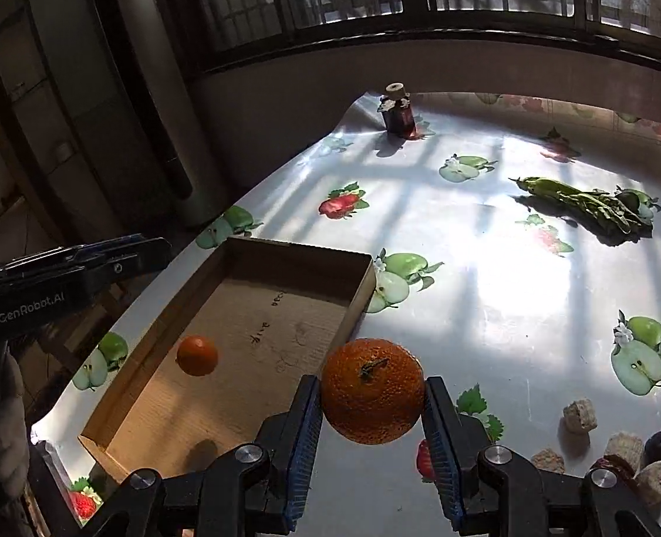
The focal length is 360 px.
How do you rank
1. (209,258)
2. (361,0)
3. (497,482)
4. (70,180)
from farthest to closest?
1. (70,180)
2. (361,0)
3. (209,258)
4. (497,482)

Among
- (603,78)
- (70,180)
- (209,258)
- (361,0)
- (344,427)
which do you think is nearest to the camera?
(344,427)

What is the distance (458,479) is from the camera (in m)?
0.066

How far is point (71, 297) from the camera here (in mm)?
123

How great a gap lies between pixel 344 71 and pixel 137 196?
1347 millimetres

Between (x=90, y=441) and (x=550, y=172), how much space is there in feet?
2.201

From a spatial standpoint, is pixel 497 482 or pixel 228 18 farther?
pixel 228 18

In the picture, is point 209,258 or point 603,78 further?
point 603,78

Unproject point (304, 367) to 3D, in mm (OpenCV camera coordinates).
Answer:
(-24, 88, 312)

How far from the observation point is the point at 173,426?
0.295m

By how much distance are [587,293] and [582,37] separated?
107.7cm

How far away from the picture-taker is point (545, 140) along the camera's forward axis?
19.88 inches

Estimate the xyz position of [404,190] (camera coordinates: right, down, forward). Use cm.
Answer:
(10.1, -10.9, 48.4)

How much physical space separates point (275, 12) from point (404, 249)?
5.444 ft

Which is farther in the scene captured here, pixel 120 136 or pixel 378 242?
pixel 120 136

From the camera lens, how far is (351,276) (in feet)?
1.197

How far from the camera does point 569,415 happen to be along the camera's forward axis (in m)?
0.201

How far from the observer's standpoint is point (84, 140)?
1505mm

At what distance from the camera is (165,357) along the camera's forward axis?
0.367 meters

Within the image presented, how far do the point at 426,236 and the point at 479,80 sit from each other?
97.9cm

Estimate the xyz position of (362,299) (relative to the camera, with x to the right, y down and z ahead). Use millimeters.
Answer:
(30, 29, 335)

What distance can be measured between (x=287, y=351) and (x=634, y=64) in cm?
124.3

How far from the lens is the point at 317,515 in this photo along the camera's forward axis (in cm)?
21.5
